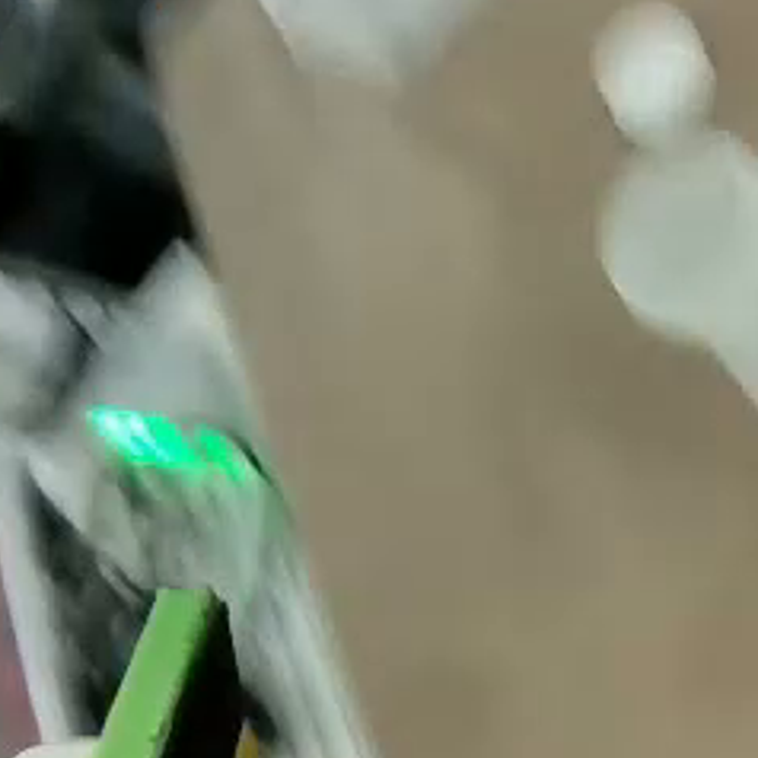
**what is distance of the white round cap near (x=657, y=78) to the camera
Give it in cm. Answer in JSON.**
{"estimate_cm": 51.6}

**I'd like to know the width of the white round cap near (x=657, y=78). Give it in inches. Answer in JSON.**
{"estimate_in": 2.1}

